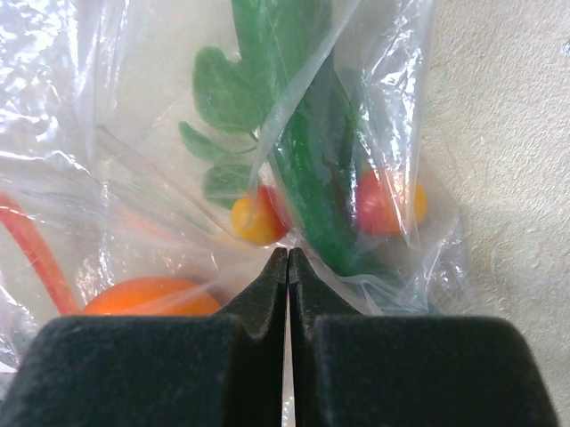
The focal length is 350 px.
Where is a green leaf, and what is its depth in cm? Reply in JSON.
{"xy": [226, 98], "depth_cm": 16.0}
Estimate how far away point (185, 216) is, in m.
0.193
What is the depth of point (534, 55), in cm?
10.8
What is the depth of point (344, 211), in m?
0.141
